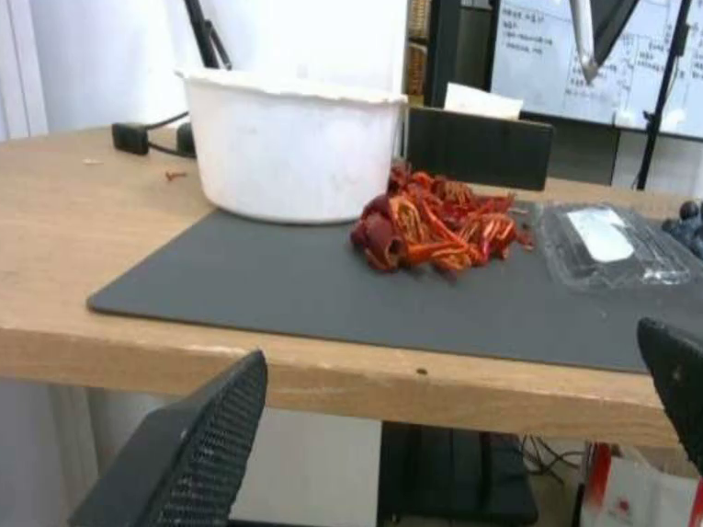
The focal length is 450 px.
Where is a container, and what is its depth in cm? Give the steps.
Pixel: (294, 151)
Opposite edges: (195, 137), (390, 164)
Size in the image = sqrt((390 - 195)**2 + (164 - 137)**2) = 197 px
Physical size ~ 18.1 cm
Depth = focal length * physical size / size in the image = 450 * 18.1 / 197 = 41.3 cm
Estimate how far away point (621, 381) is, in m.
0.25
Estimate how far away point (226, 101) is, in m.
0.37
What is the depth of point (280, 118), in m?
0.37
